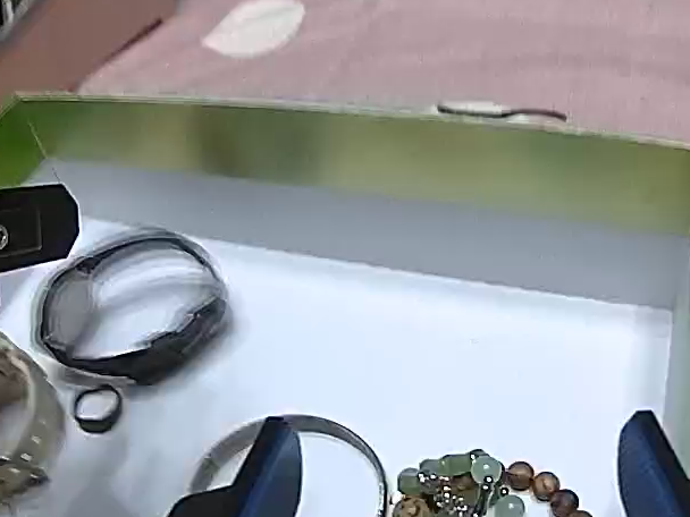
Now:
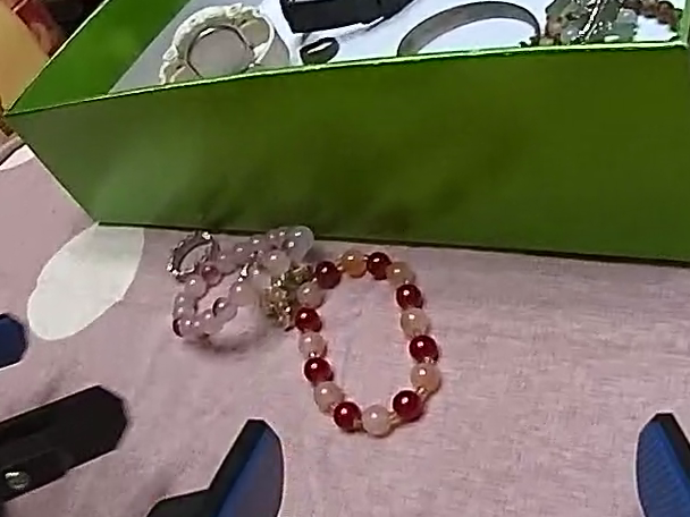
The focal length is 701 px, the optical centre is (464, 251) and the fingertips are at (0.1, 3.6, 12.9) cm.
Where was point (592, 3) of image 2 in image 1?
[461, 495]
